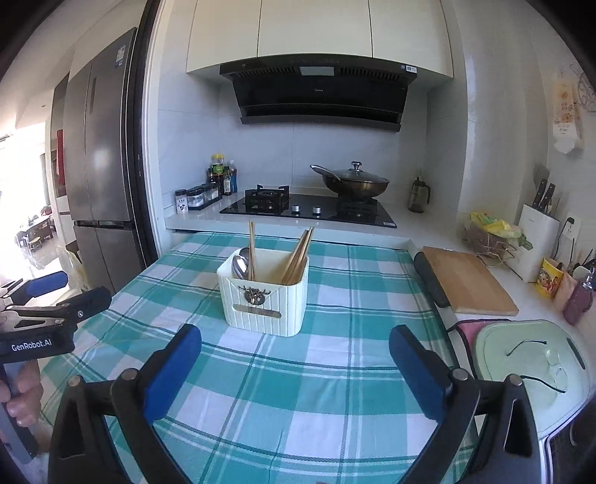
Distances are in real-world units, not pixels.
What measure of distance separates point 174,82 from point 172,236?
75.4cm

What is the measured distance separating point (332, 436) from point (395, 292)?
415mm

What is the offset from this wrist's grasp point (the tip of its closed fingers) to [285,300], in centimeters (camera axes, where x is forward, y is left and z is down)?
(26.0, 1.5, 3.8)

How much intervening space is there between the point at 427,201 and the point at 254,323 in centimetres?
109.5

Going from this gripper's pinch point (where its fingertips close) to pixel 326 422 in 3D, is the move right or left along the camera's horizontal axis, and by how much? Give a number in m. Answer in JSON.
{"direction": "right", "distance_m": 0.047}

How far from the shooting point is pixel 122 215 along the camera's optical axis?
885 millimetres

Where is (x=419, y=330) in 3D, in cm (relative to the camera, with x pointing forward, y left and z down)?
(43.3, -27.7, 16.2)

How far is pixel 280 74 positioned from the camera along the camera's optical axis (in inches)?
33.28

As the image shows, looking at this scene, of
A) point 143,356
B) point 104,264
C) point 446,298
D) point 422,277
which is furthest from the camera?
point 104,264

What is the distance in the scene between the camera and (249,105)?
1.029 m

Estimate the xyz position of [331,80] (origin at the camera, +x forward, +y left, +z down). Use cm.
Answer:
(85.2, -17.9, -85.2)

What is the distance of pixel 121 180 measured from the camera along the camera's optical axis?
801 millimetres

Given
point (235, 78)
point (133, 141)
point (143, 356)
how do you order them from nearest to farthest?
point (143, 356)
point (133, 141)
point (235, 78)

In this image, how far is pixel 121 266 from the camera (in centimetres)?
104.3

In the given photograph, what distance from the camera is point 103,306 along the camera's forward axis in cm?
12.9

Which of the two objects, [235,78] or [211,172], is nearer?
[235,78]

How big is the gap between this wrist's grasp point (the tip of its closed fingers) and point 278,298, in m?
0.264

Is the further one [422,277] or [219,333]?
[422,277]

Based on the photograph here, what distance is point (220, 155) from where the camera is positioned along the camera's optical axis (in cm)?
122.8

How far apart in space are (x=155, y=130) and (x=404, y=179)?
1.312 m

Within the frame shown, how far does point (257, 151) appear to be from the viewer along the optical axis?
1270 millimetres

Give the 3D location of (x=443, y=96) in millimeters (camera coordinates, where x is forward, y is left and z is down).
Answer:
(723, -724, -785)

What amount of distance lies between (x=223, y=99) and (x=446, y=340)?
1.589m

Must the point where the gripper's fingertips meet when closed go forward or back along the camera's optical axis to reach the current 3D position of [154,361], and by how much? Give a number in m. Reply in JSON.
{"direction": "back", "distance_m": 0.050}

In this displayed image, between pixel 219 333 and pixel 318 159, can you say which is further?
pixel 318 159

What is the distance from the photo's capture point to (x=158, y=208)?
0.857 metres

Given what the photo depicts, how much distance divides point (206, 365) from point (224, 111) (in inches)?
55.50
